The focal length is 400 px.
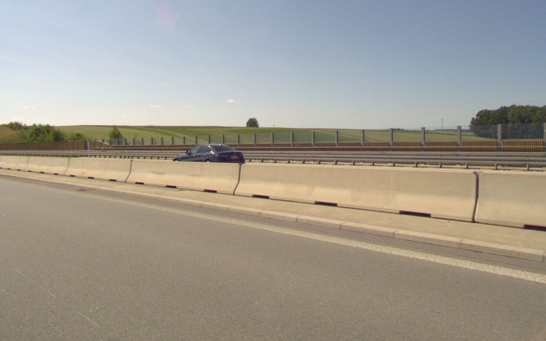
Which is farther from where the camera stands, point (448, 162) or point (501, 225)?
point (448, 162)

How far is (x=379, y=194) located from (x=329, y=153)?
1888cm

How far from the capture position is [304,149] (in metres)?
28.2

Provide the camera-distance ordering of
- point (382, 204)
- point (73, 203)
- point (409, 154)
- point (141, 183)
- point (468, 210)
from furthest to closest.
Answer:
point (409, 154) > point (141, 183) > point (73, 203) > point (382, 204) > point (468, 210)

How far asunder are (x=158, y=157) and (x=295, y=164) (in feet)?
84.2

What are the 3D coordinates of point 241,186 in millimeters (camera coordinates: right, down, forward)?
(-798, 406, 10570)

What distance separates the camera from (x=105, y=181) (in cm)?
1598

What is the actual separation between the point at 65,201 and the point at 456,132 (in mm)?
18201

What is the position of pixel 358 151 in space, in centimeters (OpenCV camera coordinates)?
(542, -118, 2496)

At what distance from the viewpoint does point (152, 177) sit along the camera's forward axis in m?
13.7

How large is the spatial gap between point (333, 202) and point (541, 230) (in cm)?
378

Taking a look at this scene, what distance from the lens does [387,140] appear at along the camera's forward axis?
23358mm

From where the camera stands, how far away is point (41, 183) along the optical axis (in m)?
18.5

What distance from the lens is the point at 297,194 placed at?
919cm

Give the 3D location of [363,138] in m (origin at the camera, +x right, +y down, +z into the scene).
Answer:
(5.71, -1.98, 24.78)

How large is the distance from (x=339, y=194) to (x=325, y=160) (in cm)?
1852

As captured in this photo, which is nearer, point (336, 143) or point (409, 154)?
point (409, 154)

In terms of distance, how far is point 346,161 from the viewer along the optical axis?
23986 millimetres

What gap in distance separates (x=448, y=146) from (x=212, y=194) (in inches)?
592

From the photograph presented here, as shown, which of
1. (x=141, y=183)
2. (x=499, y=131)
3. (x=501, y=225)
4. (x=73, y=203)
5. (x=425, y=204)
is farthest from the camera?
(x=499, y=131)

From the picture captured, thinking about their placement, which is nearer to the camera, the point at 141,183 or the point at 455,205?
the point at 455,205

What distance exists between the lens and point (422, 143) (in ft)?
72.4

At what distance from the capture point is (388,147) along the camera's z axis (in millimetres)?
23542
